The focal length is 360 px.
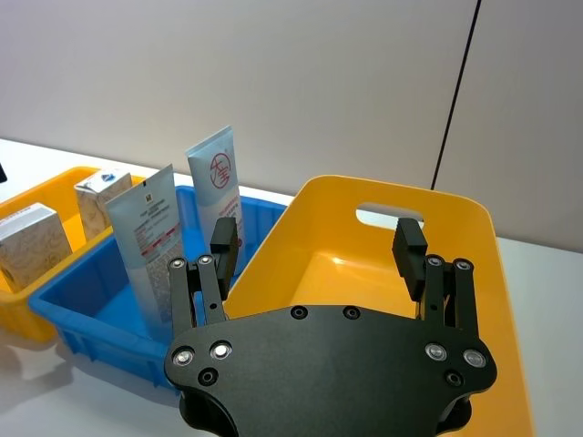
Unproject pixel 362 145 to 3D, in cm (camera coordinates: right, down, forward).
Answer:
(10.0, -10.4, 52.1)

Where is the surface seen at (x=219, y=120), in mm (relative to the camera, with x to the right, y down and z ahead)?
(-119, -157, 582)

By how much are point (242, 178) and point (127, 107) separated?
0.814ft

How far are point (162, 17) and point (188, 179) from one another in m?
0.265

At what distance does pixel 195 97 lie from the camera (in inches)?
22.71

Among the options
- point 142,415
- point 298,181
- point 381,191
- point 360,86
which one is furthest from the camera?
point 298,181

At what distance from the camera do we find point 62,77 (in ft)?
2.137

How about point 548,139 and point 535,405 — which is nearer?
point 535,405

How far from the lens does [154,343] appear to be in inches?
11.46

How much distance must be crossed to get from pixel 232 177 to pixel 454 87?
296mm

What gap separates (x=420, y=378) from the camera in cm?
10.3

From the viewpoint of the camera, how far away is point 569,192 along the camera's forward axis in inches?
18.00

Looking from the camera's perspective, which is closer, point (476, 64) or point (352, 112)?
point (476, 64)

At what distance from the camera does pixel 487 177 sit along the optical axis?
0.484m

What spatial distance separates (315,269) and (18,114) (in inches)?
28.38

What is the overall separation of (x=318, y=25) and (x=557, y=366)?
0.477 meters

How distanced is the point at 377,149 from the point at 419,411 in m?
0.456

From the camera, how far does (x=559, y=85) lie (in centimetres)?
40.5

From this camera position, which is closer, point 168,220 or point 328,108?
point 168,220

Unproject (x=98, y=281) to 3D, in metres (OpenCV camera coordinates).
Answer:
(-0.215, 0.072, 0.394)

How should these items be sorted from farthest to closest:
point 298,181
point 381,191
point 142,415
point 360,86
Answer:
point 298,181
point 360,86
point 381,191
point 142,415

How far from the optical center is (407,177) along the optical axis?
52.3cm

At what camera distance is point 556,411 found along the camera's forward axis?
1.068 feet
